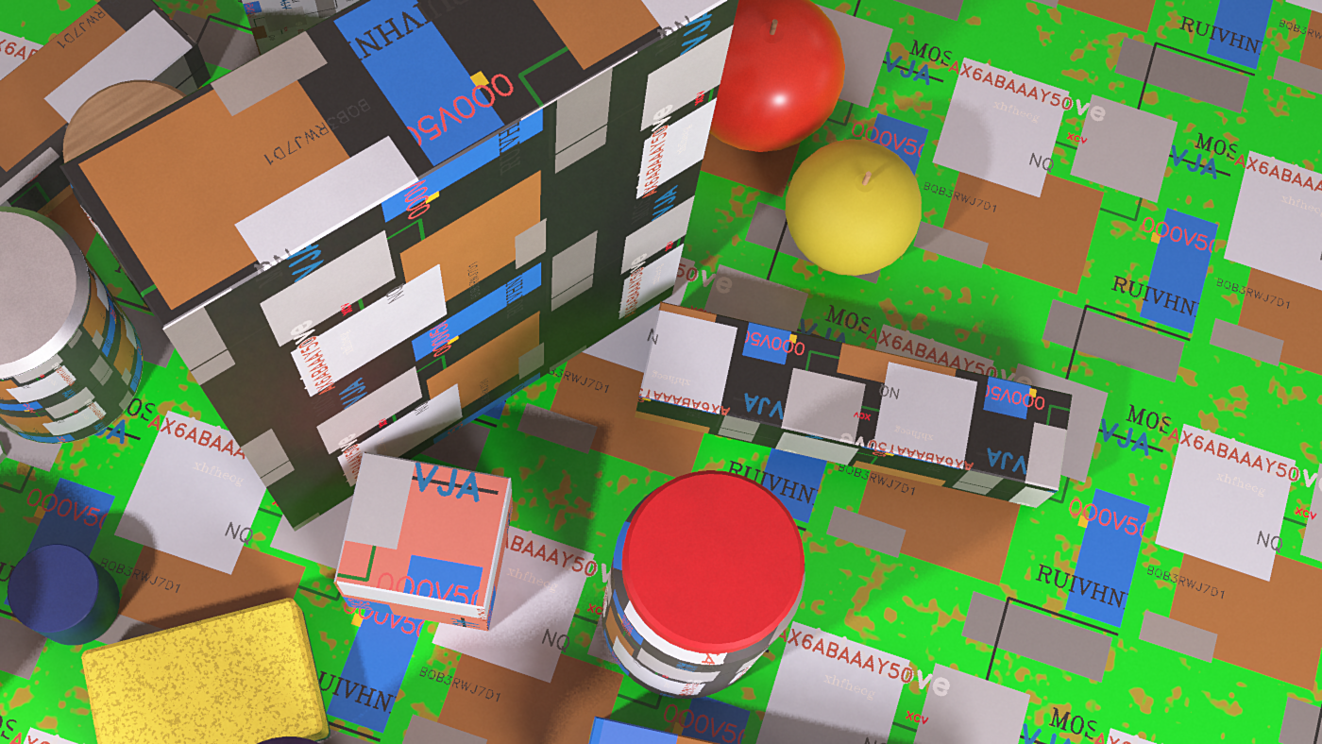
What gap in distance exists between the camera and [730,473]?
0.659 metres

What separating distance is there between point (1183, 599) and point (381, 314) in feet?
1.356

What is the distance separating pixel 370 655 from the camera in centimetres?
77.0

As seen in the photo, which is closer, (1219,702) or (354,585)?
(354,585)

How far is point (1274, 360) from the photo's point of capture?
33.14 inches

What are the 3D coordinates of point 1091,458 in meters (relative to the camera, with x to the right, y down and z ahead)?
(0.204, 0.041, 0.820)

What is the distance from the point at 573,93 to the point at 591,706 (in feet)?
1.083

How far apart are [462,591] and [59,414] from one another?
193mm

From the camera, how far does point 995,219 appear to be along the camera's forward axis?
0.853 metres

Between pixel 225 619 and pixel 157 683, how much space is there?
0.123 ft

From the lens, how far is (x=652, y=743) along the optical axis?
730 mm

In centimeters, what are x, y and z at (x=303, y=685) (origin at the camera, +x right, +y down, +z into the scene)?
(-15.1, 13.3, 73.1)

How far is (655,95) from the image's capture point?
23.04 inches

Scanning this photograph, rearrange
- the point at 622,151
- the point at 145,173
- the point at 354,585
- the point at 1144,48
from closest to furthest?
the point at 145,173 → the point at 622,151 → the point at 354,585 → the point at 1144,48

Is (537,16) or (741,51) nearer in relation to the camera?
(537,16)

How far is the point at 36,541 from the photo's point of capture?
2.541 feet

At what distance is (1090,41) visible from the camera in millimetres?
886

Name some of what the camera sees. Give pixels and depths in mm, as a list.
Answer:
- box [411,215]: 546 mm
